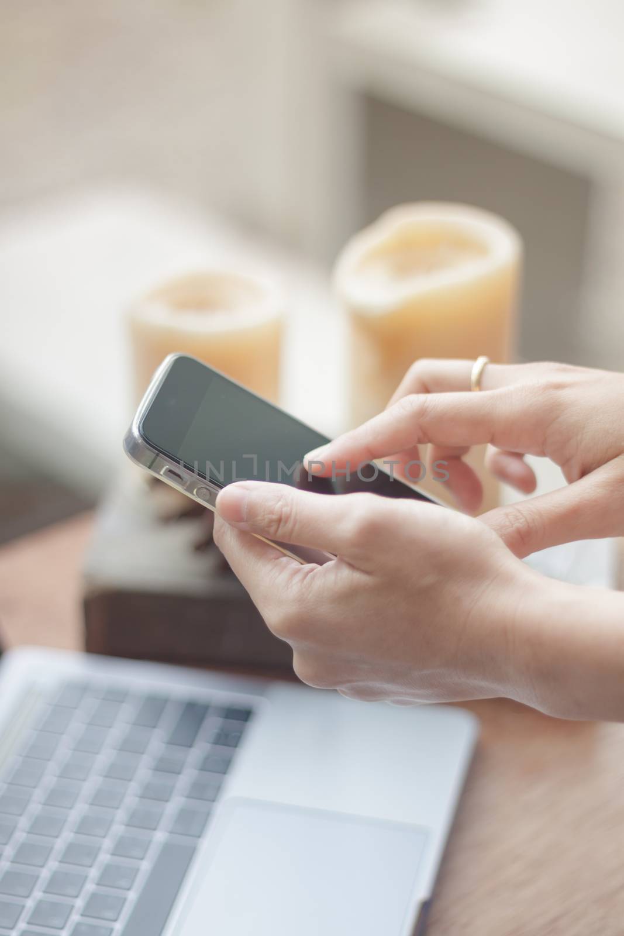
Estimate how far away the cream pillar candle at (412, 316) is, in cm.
137.4
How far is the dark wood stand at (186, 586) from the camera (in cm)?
139.1
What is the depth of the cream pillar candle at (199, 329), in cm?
138.4
